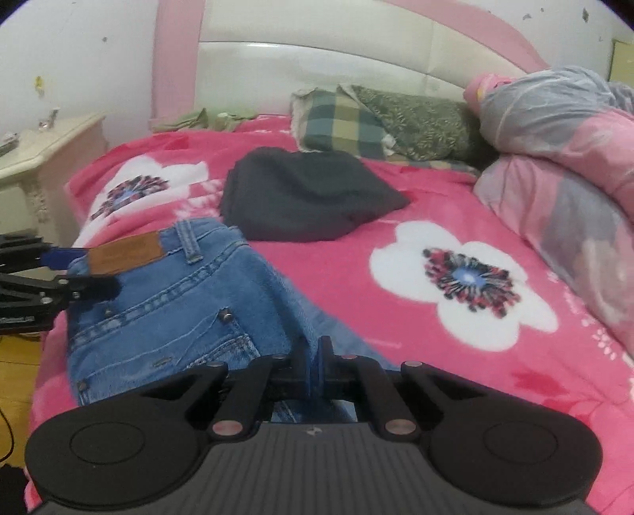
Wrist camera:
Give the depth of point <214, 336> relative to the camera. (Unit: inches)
6.2 in or so.
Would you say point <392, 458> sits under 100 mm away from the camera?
Yep.
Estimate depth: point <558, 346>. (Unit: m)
0.262 m, roughly.
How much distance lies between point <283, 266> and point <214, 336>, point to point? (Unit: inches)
I'd say 5.6 in.
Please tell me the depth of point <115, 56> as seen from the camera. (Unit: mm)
499 mm or so.
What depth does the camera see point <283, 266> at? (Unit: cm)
Maybe 29.0 cm.
